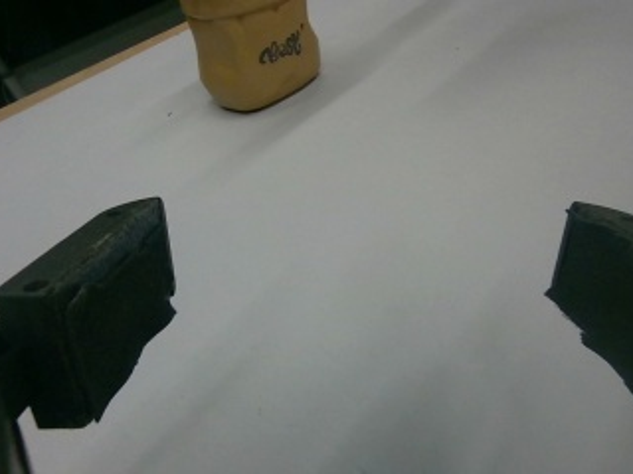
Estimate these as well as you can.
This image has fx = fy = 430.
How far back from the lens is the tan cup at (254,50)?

About 26 centimetres

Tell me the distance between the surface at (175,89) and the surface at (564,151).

About 28 centimetres

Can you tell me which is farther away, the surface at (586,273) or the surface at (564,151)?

The surface at (564,151)

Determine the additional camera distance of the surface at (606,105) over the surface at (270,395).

About 8 centimetres

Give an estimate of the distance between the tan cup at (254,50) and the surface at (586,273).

About 23 centimetres

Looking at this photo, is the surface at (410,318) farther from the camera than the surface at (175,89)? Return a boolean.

False

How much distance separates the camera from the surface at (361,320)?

About 16 centimetres

